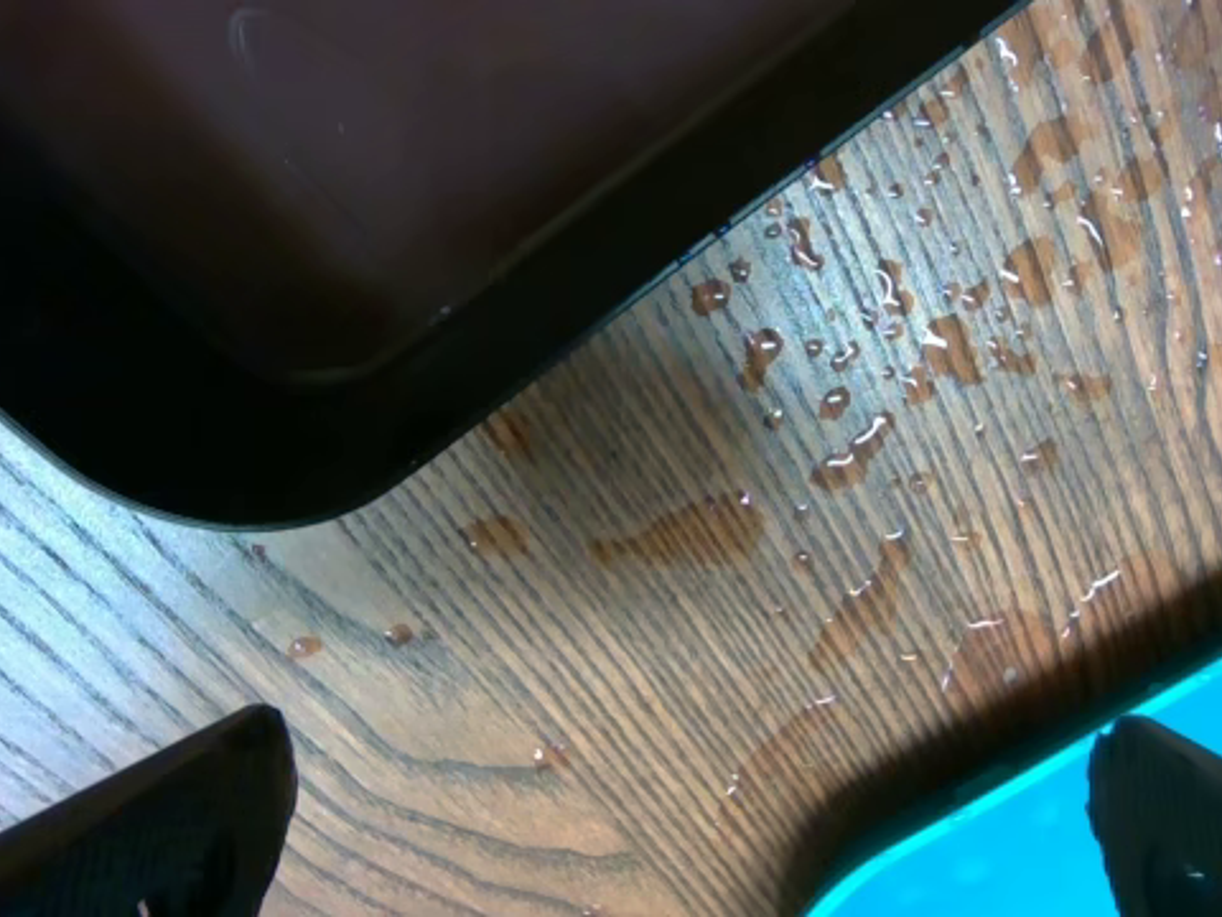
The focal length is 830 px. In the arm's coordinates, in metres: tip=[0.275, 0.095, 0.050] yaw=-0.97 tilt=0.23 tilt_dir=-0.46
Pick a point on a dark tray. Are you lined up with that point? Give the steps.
Dark tray: at (225, 447)
Where the gripper would land: (624, 534)
Error right in the image: about -0.056 m
Error up in the image: about 0.028 m
Image right, in the arm's axes = (cos(yaw), sin(yaw)) = (cos(-0.97), sin(-0.97)) = (0.565, -0.825)
Image up, in the arm's axes = (-sin(yaw), cos(yaw)) = (0.825, 0.565)
Move = error right * image right + error up * image up = -0.056 * (0.565, -0.825) + 0.028 * (0.825, 0.565) = (-0.009, 0.062) m
Goal = tip + move = (0.275, 0.095) + (-0.009, 0.062) = (0.266, 0.157) m
Length of the move = sqrt((-0.009)^2 + 0.062^2) = 0.063 m
Lined up (within 0.02 m)? 0.063 >= 0.02, so no
